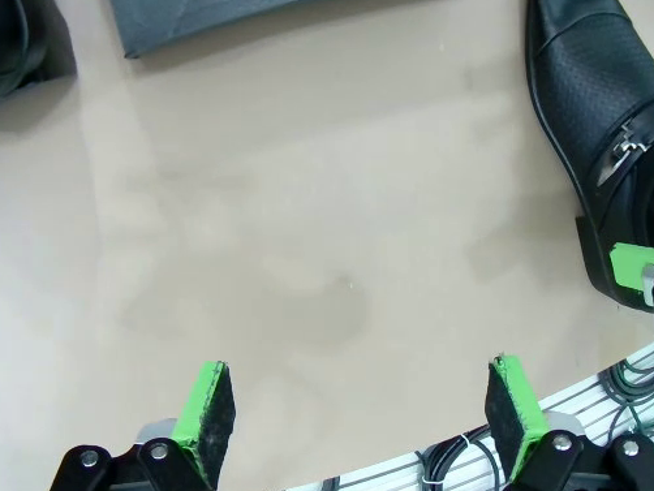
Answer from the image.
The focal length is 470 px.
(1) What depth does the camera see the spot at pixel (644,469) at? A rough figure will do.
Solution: 0.08 meters
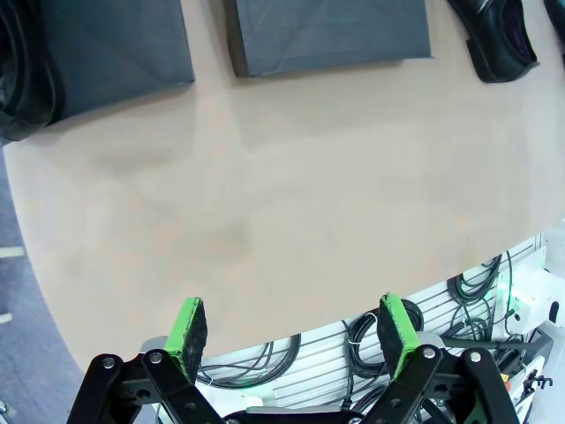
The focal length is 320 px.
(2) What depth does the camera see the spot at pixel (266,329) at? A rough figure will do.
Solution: 0.39 meters
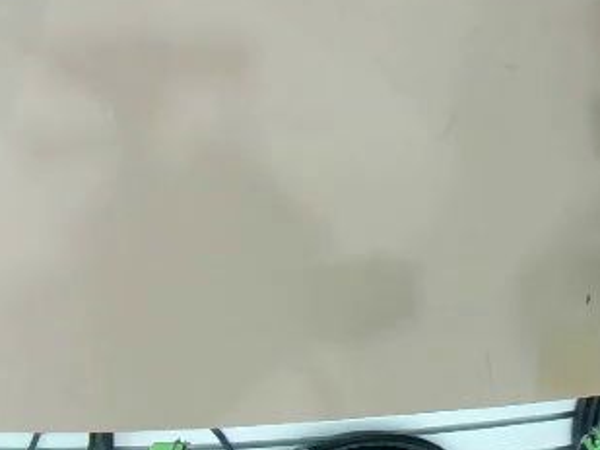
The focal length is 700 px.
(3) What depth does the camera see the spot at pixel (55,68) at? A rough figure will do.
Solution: 0.27 meters
